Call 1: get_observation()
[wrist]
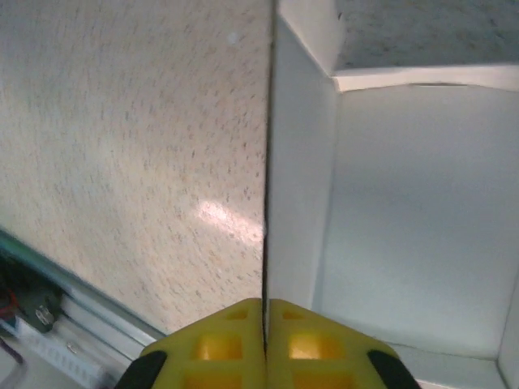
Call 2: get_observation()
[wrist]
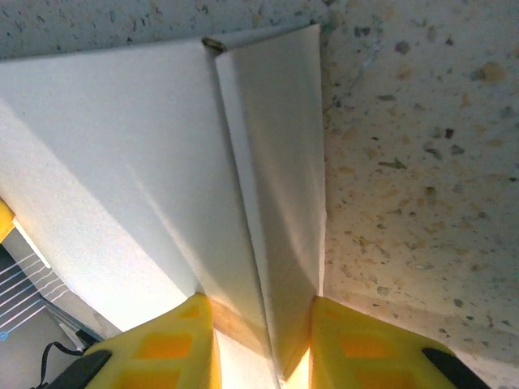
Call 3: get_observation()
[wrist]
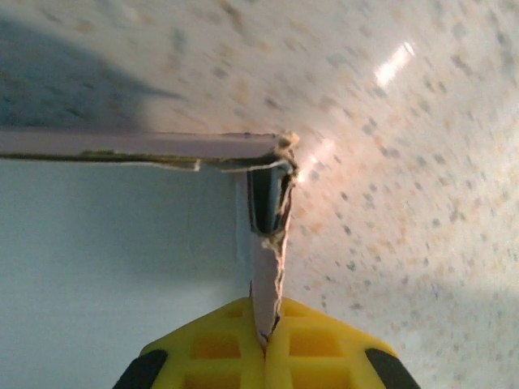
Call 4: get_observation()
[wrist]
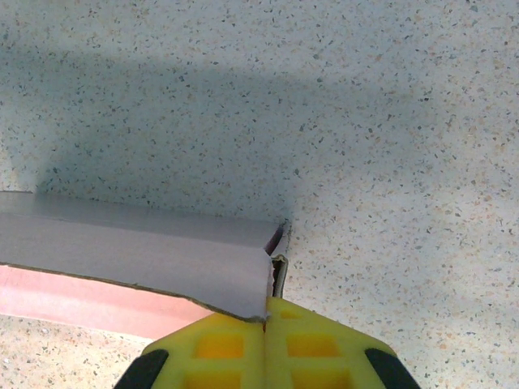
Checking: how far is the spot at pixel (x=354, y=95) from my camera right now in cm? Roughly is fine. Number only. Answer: 22
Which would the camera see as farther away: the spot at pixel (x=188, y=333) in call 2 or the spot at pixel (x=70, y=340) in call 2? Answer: spot at pixel (x=70, y=340) in call 2
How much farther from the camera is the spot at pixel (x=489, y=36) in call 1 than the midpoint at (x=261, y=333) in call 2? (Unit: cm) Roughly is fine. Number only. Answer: 10
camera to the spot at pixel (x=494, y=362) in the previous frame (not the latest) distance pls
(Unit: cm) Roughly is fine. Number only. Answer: 16
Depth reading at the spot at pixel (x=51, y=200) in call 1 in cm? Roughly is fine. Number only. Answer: 34
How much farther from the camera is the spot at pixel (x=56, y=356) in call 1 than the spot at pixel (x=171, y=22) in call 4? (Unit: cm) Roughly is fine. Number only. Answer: 16
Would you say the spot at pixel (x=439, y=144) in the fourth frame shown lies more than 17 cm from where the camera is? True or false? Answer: True.
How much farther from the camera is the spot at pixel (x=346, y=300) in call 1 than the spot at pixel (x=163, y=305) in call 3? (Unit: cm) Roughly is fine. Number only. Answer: 14
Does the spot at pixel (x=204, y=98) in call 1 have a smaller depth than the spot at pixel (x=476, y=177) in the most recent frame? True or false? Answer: False.
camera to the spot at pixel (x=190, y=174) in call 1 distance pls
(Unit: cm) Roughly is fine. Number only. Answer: 27
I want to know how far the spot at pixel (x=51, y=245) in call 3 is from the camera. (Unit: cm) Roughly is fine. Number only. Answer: 9
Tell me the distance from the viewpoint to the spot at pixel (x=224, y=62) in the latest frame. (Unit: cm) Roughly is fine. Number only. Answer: 23
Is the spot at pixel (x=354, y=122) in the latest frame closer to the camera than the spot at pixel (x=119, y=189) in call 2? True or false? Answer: False.
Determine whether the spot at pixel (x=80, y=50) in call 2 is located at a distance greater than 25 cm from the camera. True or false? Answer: False.
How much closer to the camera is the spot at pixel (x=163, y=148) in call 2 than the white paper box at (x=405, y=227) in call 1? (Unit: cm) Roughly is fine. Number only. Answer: 16
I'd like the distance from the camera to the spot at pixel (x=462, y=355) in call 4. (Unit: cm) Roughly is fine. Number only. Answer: 21
